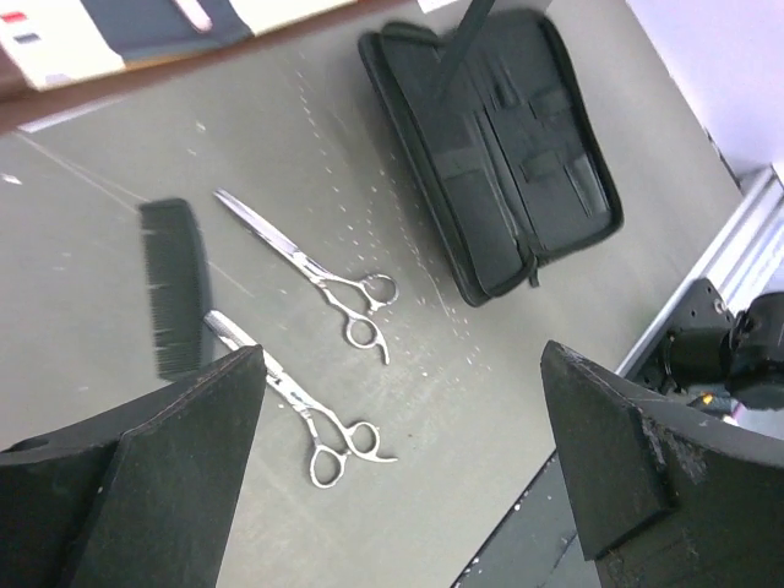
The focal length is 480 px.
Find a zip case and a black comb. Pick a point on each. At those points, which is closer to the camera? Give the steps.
Zip case: pixel (483, 103), depth: about 41.6 cm
Black comb: pixel (178, 278), depth: about 30.9 cm
Depths: 30.9 < 41.6
Answer: black comb
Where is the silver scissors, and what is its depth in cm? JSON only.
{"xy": [278, 241], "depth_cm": 33.7}
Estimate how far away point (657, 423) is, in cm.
8.5
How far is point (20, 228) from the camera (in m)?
0.28
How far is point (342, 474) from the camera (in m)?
0.34
